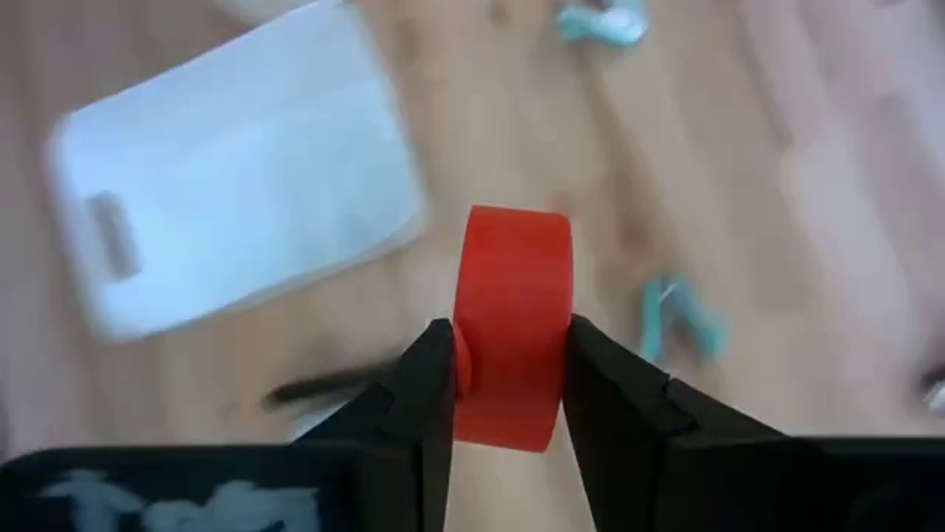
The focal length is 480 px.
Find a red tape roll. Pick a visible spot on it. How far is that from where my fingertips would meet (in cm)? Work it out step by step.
Where the fingertips would meet: pixel (517, 345), depth ≈ 10.9 cm
Red tape roll: pixel (514, 319), depth ≈ 11.1 cm
Forward = object depth - fingertip depth = 11.1 - 10.9 = 0.2 cm
Right of the fingertips ≈ -0.1 cm
Down from the fingertips ≈ -0.5 cm
Distance = sqrt(forward^2 + right^2 + down^2) = sqrt(0.2^2 + (-0.1)^2 + (-0.5)^2) = 0.5 cm
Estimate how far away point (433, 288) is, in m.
0.33
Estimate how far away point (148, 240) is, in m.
0.32
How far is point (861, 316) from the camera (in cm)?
29.6
